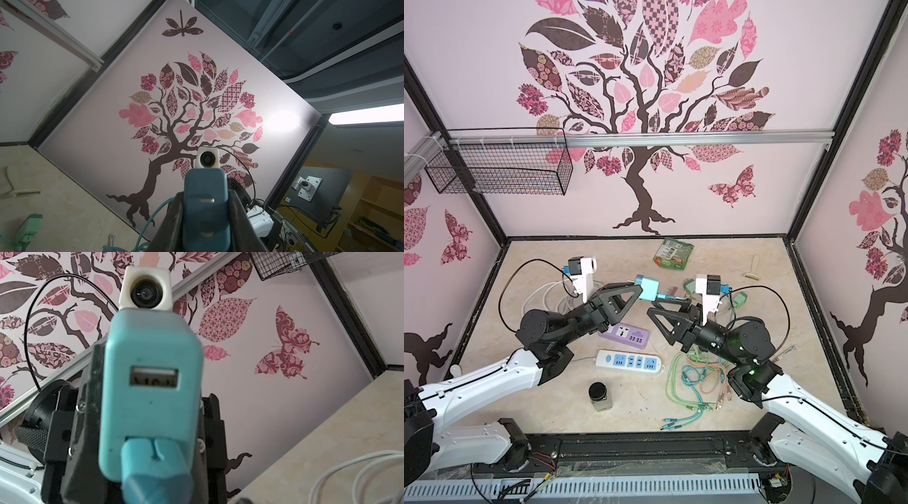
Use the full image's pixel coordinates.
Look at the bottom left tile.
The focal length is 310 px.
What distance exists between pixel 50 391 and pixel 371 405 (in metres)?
0.719

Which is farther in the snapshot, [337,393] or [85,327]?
[337,393]

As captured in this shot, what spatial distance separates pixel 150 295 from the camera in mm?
199

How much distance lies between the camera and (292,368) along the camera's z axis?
0.858 meters

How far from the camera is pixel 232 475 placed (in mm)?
834

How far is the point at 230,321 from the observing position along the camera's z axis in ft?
2.622

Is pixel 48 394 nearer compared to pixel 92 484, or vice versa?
pixel 92 484

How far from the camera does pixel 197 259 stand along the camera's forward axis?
29.83 inches

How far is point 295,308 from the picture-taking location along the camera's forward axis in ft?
2.774

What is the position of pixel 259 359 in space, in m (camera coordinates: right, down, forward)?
(0.139, -0.051, 0.829)

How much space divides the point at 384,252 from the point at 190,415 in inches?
30.69

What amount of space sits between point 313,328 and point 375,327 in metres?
0.142

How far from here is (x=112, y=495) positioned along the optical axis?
0.495 ft

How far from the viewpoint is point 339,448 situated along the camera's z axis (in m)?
0.706

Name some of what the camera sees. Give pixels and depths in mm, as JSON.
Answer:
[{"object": "single teal plug", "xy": [154, 460], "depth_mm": 77}]

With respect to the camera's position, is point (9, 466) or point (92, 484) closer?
point (92, 484)

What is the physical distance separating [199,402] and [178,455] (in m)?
0.013

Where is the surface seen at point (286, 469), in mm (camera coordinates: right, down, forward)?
(175, 179, 738)
